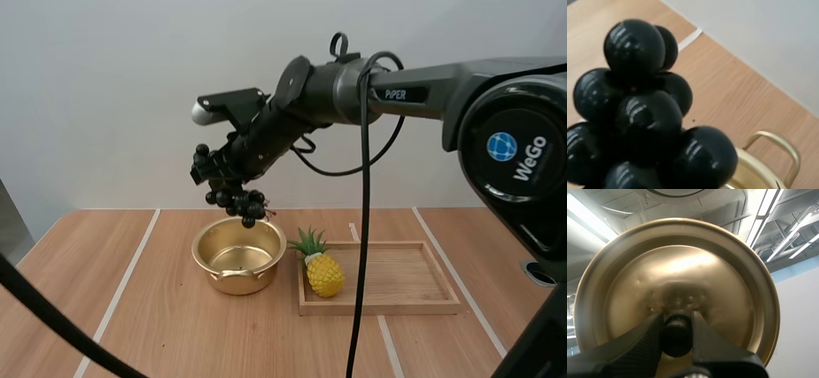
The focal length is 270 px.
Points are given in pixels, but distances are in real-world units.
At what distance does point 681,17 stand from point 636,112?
39.8 cm

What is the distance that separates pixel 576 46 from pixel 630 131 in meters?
0.404

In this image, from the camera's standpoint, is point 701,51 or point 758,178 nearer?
point 758,178

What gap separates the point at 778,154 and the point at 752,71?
12.7cm

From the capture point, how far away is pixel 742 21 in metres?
0.343

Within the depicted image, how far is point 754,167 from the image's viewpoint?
0.800 feet

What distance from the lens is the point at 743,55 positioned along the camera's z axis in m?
0.389

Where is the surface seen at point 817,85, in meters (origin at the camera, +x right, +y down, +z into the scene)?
(0.144, -0.010, 0.312)

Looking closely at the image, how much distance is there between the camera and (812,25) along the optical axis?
262 mm

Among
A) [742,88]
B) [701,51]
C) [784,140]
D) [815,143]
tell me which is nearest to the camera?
[784,140]

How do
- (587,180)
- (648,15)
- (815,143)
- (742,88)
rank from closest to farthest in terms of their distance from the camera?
(587,180), (815,143), (742,88), (648,15)

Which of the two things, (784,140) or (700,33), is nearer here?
(784,140)

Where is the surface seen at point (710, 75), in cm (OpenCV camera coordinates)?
(2.5, -2.7, 39.3)

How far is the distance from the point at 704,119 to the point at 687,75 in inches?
3.06

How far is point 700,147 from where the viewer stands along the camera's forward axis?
8.6cm

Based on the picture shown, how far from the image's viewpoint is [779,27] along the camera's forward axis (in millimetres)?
300

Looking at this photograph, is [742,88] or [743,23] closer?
[743,23]

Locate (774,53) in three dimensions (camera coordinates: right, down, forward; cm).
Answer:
(10.1, -5.2, 33.5)

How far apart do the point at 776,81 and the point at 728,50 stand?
9.0 centimetres

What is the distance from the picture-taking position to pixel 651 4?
0.480 meters

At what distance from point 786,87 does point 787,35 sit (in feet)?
0.286

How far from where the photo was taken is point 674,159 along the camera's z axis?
0.287ft

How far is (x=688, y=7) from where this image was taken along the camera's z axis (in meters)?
0.426
